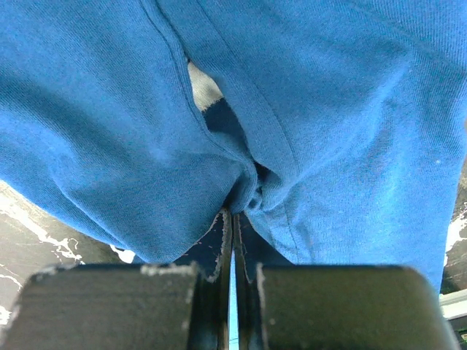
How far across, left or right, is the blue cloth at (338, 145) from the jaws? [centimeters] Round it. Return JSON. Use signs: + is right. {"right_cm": 5}
